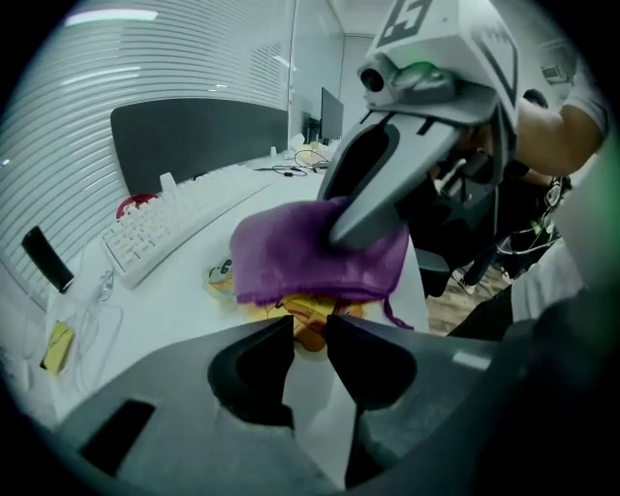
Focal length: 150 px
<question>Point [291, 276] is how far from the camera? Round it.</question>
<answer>10 centimetres.</answer>
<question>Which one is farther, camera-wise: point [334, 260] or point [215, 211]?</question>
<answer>Point [215, 211].</answer>
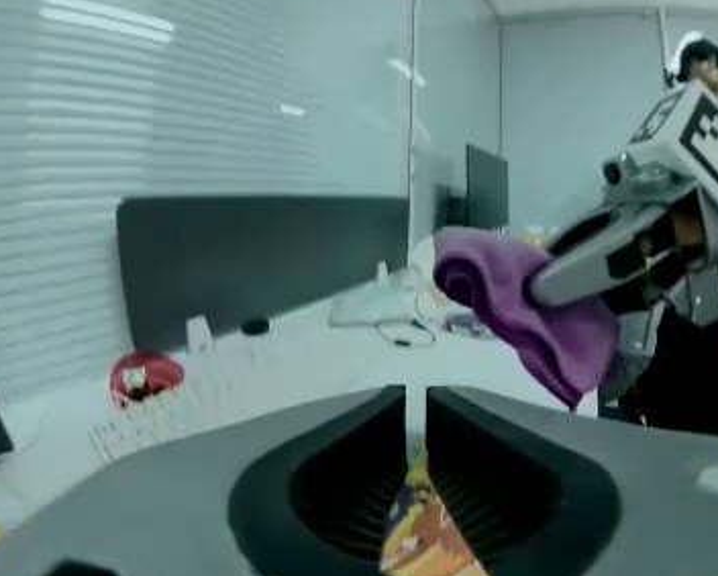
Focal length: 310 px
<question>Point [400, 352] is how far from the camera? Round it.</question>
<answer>52 centimetres.</answer>
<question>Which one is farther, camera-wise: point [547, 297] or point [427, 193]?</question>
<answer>Point [427, 193].</answer>
